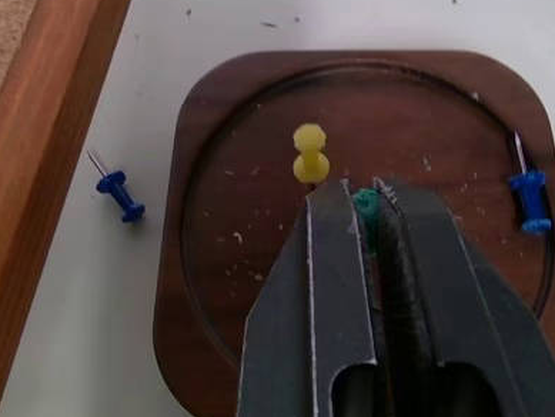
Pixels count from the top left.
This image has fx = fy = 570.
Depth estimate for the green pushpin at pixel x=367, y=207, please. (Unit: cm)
8.8 cm

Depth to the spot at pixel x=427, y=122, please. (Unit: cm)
13.7 cm

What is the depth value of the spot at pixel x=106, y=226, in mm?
138 mm

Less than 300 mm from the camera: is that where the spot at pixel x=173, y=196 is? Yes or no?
yes

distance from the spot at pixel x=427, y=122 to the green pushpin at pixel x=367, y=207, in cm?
5.8 cm

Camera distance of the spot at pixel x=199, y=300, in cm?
12.7 cm

